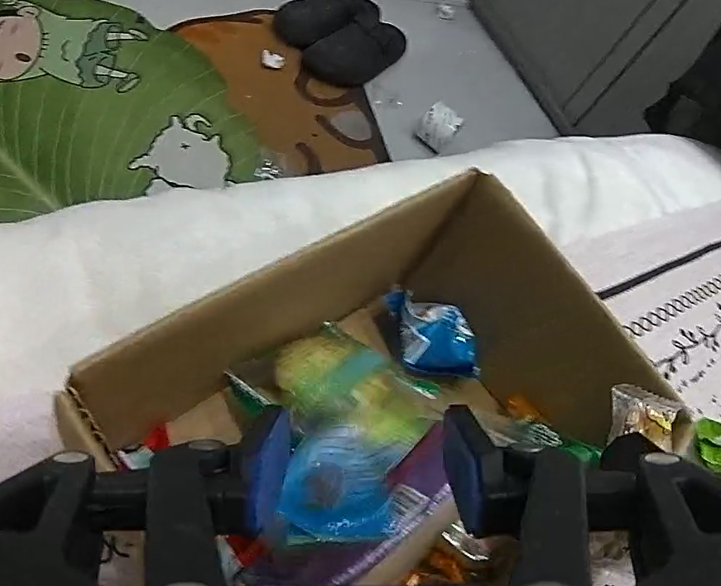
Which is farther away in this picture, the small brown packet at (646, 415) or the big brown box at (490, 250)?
big brown box
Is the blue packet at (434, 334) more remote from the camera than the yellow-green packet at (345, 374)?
Yes
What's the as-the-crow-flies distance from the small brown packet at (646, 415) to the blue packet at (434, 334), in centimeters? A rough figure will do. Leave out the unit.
10
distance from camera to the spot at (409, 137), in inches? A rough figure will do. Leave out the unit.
43
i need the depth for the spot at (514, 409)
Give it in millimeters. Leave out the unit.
295
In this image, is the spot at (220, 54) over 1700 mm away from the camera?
No
